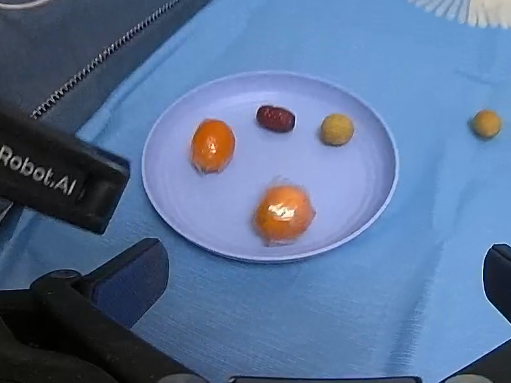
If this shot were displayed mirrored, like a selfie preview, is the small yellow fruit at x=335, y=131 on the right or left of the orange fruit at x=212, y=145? left
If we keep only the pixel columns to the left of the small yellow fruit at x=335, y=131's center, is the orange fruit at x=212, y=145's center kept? yes
